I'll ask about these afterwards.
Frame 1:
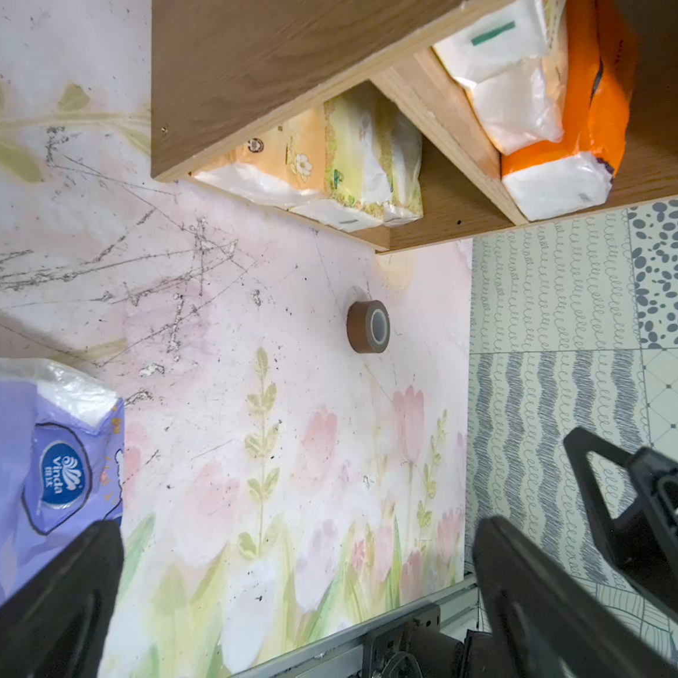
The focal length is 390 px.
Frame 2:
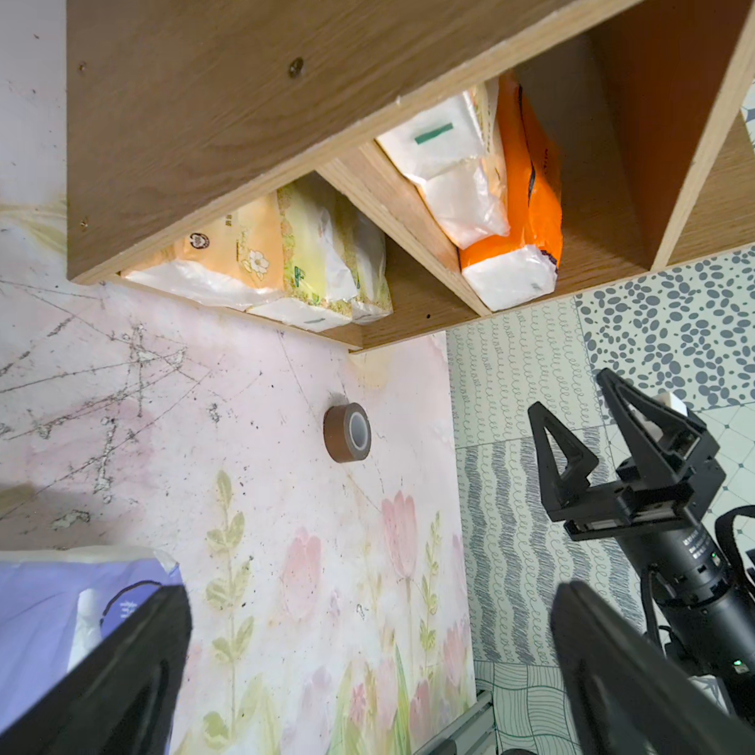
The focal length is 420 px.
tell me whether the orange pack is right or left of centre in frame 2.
right

